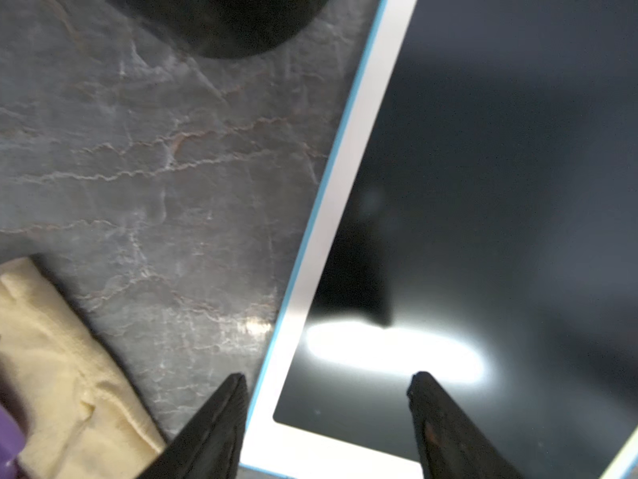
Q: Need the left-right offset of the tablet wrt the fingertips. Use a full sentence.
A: Measured left/right from the fingertips, the tablet sits 73 mm right.
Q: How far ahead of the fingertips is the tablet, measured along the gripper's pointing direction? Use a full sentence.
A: The gripper's remaining advance to be level with the tablet is 30 mm.
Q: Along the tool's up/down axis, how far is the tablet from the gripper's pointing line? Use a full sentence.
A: In the eye-in-hand camera, the up/down gap between the gripper's aim and the tablet is 29 mm up.
